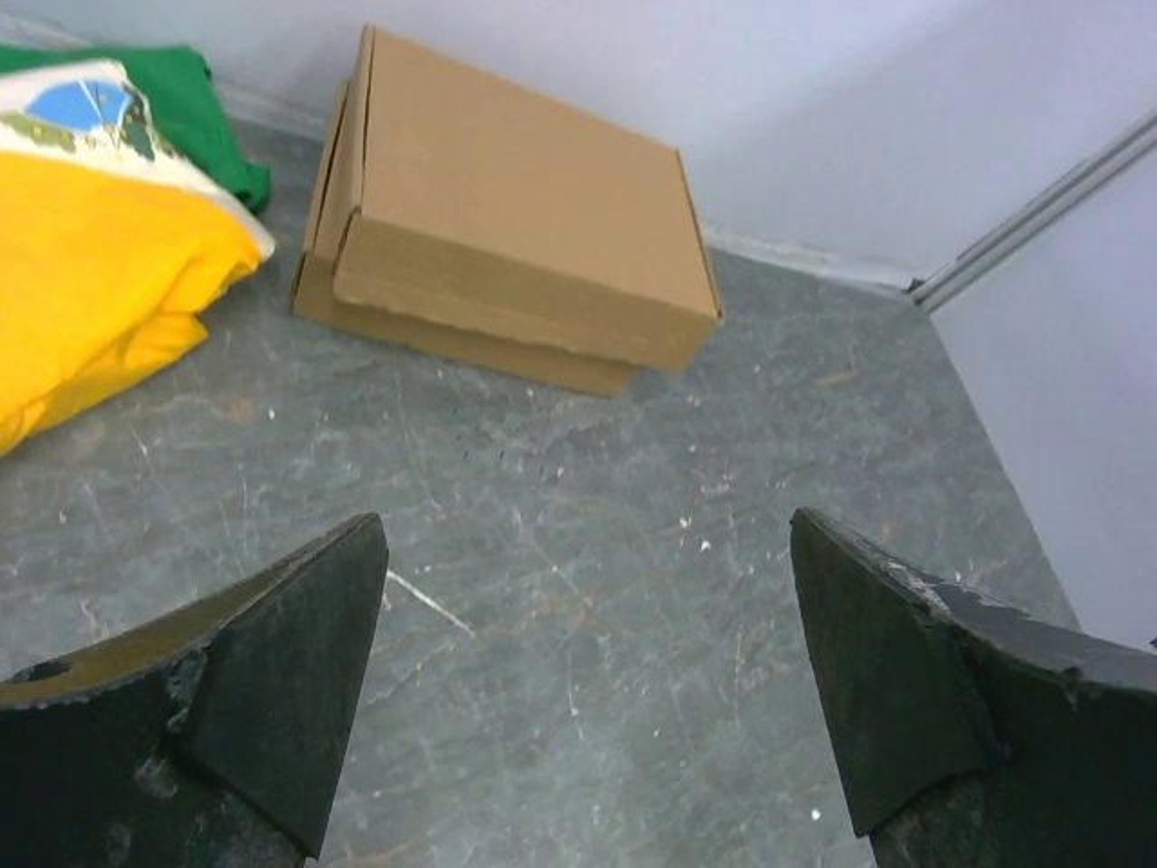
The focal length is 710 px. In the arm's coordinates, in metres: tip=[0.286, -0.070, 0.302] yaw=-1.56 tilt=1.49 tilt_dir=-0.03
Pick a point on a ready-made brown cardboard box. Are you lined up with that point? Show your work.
Ready-made brown cardboard box: pixel (496, 226)
Spot straight below the gripper: (324, 753)
Gap right in the image ~ 0.023 m
Gap up in the image ~ 0.283 m
Image right, in the arm's axes = (cos(yaw), sin(yaw)) = (cos(-1.56), sin(-1.56)) = (0.011, -1.000)
Image up, in the arm's axes = (-sin(yaw), cos(yaw)) = (1.000, 0.011)
Move = gap right * image right + gap up * image up = 0.023 * (0.011, -1.000) + 0.283 * (1.000, 0.011) = (0.283, -0.020) m
Goal = tip + move = (0.286, -0.070) + (0.283, -0.020) = (0.569, -0.090) m
Distance to move = sqrt(0.283**2 + (-0.020)**2) = 0.284 m
Lined up (within 0.02 m)? 0.284 >= 0.02, so no
